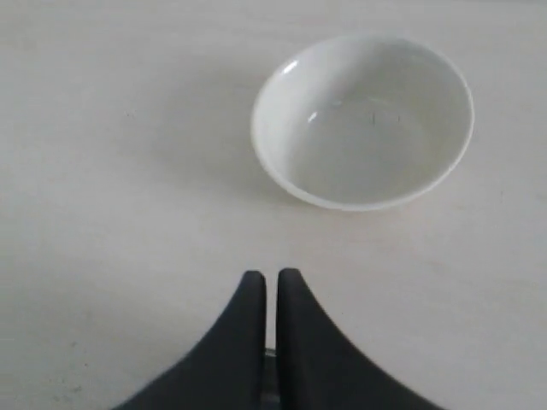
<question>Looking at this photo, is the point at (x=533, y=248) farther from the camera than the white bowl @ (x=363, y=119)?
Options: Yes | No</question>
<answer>No</answer>
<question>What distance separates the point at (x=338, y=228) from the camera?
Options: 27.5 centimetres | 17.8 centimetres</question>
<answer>27.5 centimetres</answer>
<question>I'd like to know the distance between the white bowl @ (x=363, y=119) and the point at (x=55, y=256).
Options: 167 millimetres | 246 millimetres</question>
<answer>246 millimetres</answer>
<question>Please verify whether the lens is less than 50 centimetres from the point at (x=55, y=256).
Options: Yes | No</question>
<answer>Yes</answer>
